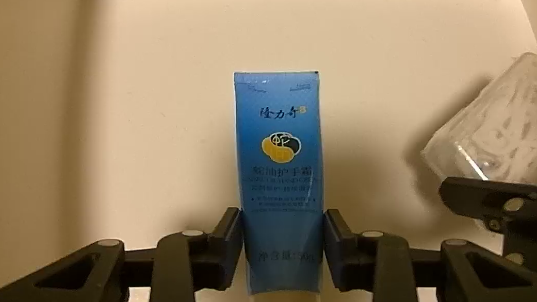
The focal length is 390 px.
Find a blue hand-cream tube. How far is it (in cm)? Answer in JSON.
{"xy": [279, 115], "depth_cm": 13.7}
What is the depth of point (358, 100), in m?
0.215
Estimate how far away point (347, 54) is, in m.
0.224
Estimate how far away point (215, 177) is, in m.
0.191
